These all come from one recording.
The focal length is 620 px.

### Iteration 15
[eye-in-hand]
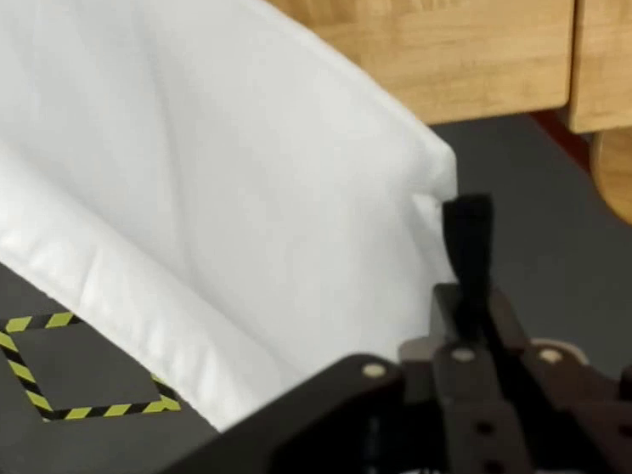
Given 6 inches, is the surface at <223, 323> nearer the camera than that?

no

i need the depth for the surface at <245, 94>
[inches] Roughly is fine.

approx. 7 inches


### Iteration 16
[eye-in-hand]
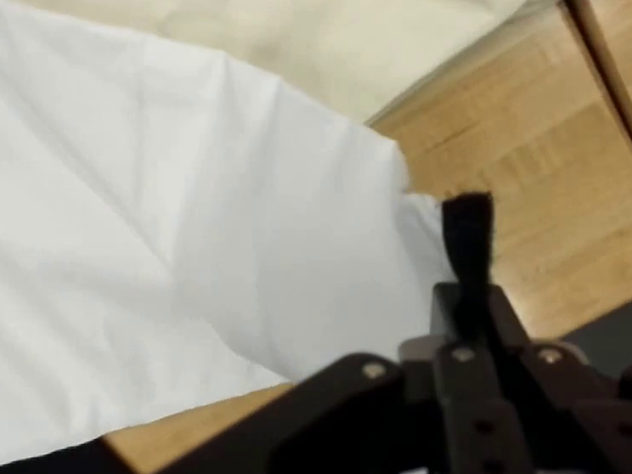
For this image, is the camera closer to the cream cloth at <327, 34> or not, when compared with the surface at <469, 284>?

no

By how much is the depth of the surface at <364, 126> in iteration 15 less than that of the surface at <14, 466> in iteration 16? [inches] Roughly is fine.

11 inches

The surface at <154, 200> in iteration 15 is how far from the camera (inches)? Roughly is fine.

approx. 8 inches

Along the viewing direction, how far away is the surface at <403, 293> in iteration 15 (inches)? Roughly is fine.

approx. 7 inches

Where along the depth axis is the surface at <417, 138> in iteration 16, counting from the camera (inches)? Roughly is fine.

approx. 14 inches

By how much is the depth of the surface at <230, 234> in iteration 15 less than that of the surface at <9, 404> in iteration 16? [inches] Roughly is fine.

9 inches

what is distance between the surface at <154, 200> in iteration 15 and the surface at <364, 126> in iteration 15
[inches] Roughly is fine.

approx. 3 inches

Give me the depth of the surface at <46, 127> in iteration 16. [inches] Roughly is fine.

approx. 15 inches

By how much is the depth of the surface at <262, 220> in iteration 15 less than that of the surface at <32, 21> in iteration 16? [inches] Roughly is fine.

6 inches

